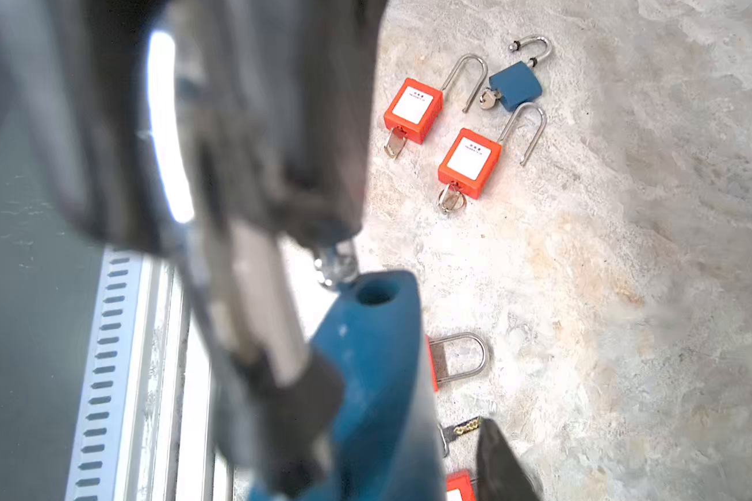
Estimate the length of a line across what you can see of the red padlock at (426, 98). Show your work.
True size ≈ 4.4 cm
Edge pixels: (407, 78), (440, 112)
Apparent size = sqrt((440 - 407)^2 + (112 - 78)^2) = 47 px
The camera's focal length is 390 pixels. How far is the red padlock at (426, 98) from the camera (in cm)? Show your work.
Distance = focal length * true size / apparent size = 390 * 4.4 / 47 = 36.5 cm
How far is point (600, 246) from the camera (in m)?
0.316
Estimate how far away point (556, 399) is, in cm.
28.5
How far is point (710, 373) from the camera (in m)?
0.279
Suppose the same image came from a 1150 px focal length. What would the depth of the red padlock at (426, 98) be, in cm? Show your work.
Distance = focal length * true size / apparent size = 1150 * 4.4 / 47 = 107.7 cm
